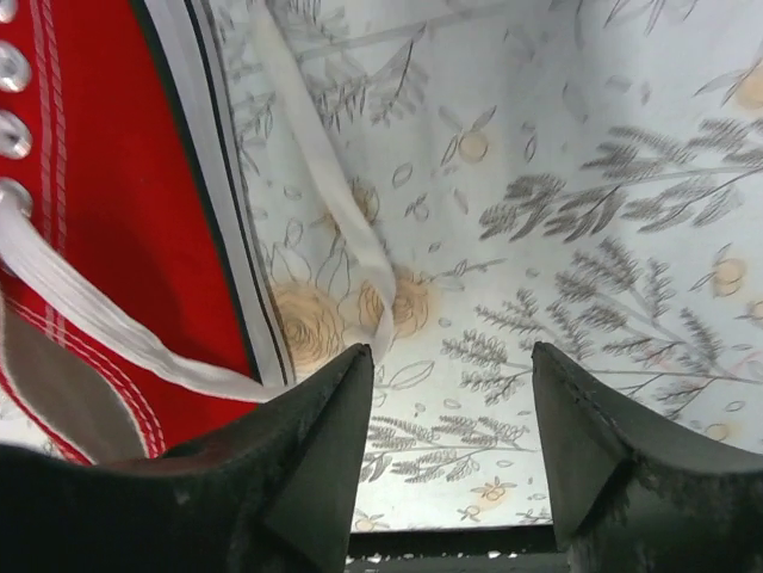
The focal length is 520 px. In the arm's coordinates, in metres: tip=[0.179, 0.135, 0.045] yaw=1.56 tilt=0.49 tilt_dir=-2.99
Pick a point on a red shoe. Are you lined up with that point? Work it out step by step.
Red shoe: pixel (93, 143)
Where the gripper would land: (463, 295)
Error right in the picture ≈ -0.093 m
Error up in the picture ≈ 0.059 m
Picture right, in the arm's axes = (cos(yaw), sin(yaw)) = (cos(1.56), sin(1.56)) = (0.011, 1.000)
Picture up, in the arm's axes = (-sin(yaw), cos(yaw)) = (-1.000, 0.011)
Move = error right × picture right + error up × picture up = -0.093 × (0.011, 1.000) + 0.059 × (-1.000, 0.011) = (-0.060, -0.092) m
Goal = tip + move = (0.179, 0.135) + (-0.060, -0.092) = (0.119, 0.043) m
Distance to move = √((-0.060)² + (-0.092)²) = 0.110 m
Lined up (within 0.02 m)? 0.110 ≥ 0.02, so no
